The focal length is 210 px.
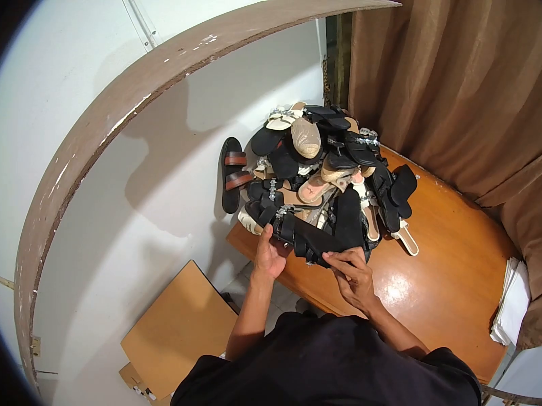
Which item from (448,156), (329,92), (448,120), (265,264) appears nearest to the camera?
(265,264)

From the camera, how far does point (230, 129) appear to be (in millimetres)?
662

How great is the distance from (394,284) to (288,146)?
0.63 m

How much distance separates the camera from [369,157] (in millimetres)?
555

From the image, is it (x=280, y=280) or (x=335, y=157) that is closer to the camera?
(x=335, y=157)

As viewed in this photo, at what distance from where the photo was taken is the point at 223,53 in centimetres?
16.4

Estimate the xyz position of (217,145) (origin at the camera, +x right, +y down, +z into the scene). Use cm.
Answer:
(-18.1, -19.1, 66.8)

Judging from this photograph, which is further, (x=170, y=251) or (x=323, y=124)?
(x=170, y=251)

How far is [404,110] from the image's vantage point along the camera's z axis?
61.2 centimetres

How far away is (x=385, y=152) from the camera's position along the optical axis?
2.813 ft

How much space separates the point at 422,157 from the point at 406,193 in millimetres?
245

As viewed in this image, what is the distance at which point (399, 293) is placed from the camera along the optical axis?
1.997 feet

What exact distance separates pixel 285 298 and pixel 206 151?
1.13 m

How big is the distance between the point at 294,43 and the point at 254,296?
76.5cm

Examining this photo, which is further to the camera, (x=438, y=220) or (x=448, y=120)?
(x=438, y=220)

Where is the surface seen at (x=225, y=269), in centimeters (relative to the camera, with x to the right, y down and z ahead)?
(-30.6, 43.8, 131.7)

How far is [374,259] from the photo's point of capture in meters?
0.68

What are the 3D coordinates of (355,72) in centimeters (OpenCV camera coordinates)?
(31.7, -51.2, 64.7)

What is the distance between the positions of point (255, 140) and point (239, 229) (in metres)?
0.36

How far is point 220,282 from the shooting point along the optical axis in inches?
53.37

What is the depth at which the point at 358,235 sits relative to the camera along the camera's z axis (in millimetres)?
674

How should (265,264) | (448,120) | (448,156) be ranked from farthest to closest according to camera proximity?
(448,156), (448,120), (265,264)

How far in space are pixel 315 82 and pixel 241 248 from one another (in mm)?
773
